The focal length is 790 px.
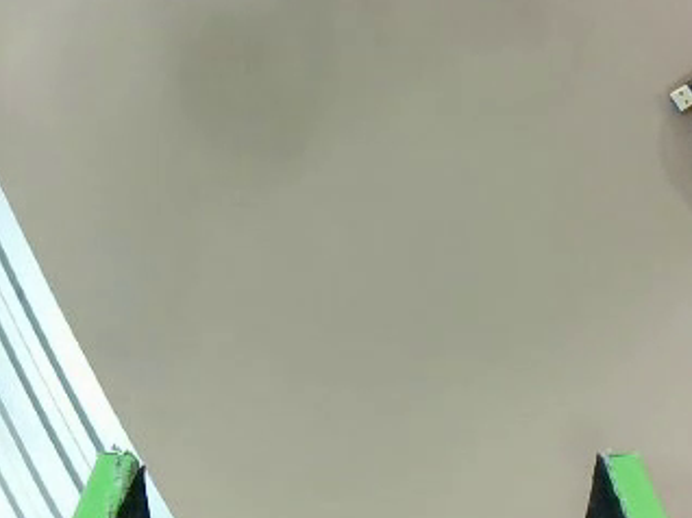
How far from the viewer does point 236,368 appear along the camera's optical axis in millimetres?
424

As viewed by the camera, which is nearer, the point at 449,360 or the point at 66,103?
the point at 449,360

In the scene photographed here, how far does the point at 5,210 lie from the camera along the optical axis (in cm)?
60.1

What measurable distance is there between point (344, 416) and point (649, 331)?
0.17 m

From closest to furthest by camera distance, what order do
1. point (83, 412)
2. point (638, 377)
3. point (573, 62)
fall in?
1. point (638, 377)
2. point (573, 62)
3. point (83, 412)

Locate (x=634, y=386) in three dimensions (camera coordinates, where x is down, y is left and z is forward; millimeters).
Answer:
(68, -156, 405)

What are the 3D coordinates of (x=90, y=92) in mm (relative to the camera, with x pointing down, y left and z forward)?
(-101, 154, 454)

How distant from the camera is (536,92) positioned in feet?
1.42

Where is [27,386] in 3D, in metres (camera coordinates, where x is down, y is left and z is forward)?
(0.099, 0.250, 0.581)

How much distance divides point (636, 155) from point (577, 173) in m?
0.04

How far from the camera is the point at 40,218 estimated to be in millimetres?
446

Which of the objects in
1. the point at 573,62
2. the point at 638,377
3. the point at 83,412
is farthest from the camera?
the point at 83,412

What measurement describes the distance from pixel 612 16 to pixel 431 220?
165 mm

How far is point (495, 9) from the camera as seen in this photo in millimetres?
440

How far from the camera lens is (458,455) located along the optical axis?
408 mm

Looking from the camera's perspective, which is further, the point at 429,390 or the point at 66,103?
the point at 66,103

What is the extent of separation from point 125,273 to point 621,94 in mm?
300

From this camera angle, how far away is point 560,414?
0.41m

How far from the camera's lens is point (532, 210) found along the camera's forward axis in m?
0.42

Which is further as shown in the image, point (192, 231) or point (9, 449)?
point (9, 449)

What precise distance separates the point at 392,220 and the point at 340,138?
0.06 m

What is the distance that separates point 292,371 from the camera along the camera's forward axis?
421mm

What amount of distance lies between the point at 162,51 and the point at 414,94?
0.15 metres
